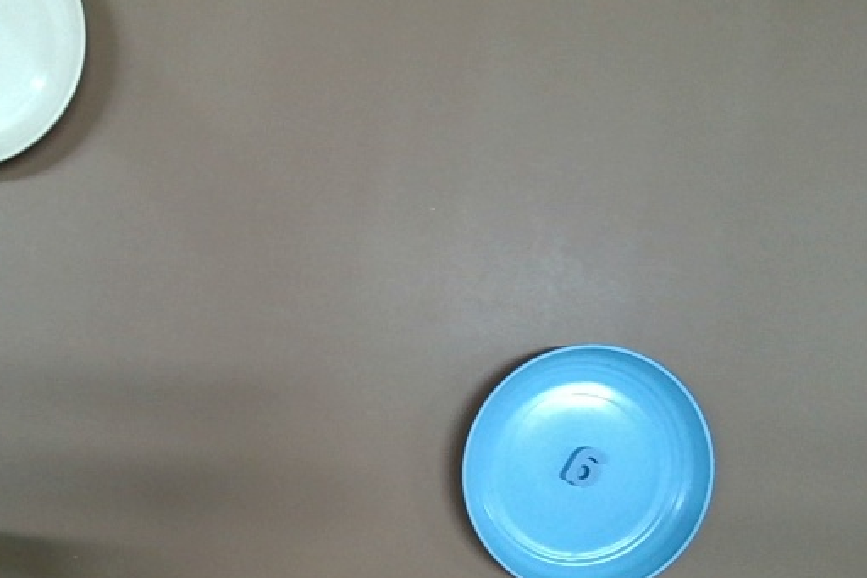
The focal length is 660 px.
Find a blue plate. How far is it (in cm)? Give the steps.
Location: (588, 458)
Edges: (463, 471), (713, 471)
Size in pixels = 713 − 463 = 250 px
True size ≈ 19.6 cm
Depth = focal length × true size ÷ size in pixels = 660 × 19.6 ÷ 250 = 51.7 cm
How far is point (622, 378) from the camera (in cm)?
51.5
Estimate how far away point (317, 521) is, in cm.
52.5
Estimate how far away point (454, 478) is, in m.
0.526
